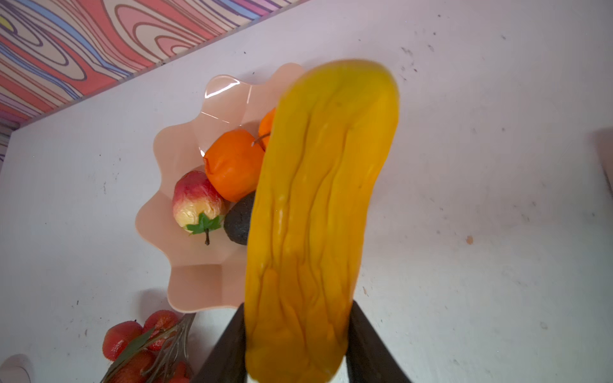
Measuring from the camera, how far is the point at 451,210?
0.713 feet

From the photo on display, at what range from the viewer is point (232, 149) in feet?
0.735

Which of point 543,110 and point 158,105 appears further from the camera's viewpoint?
point 158,105

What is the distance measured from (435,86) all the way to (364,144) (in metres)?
0.253

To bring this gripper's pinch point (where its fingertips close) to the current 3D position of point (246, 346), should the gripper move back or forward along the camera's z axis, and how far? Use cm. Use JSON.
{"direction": "back", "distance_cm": 2.1}

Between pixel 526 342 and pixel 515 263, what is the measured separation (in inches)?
2.31

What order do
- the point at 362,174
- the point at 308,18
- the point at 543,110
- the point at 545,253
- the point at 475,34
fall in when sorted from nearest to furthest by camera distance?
the point at 362,174 < the point at 545,253 < the point at 543,110 < the point at 475,34 < the point at 308,18

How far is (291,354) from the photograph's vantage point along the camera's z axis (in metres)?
0.072

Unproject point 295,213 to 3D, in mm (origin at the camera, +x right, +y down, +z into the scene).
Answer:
(0, 7, 70)

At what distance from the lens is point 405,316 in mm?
204

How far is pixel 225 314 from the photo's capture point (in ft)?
0.826

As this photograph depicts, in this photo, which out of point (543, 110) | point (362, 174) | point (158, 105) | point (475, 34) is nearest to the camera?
point (362, 174)

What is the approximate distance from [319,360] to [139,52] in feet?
1.829

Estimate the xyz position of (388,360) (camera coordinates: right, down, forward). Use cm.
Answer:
(2.7, 4.6, 6.2)

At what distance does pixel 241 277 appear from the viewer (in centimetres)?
22.2

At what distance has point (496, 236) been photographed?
7.95 inches

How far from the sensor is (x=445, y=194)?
22.3 centimetres

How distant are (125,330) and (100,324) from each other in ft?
0.362

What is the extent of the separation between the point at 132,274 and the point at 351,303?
0.340 meters

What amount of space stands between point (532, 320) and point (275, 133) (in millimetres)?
263

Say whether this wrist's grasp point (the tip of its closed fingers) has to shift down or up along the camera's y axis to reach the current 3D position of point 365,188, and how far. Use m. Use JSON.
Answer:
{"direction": "up", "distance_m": 0.051}

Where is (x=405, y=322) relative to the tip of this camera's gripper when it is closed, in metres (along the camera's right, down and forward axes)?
(0.107, 0.067, 0.109)

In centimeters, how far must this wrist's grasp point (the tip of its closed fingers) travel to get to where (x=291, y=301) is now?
2.7

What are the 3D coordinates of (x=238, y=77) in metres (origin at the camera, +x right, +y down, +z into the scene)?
(-0.090, -0.170, 0.345)

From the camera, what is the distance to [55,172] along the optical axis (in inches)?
16.13

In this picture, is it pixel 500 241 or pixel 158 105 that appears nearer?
pixel 500 241

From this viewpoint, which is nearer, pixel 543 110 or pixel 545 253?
pixel 545 253
